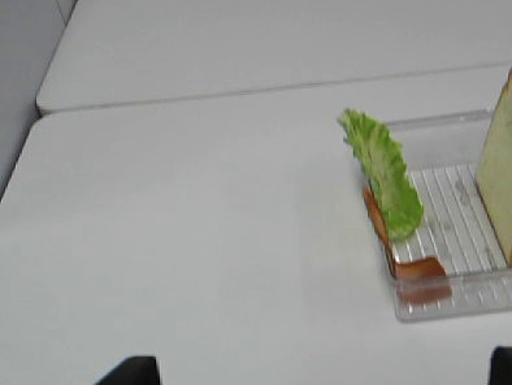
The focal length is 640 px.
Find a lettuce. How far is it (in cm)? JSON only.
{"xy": [378, 155], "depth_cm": 56.3}
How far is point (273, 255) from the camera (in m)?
0.54
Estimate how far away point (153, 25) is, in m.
0.86
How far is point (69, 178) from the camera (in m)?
0.63
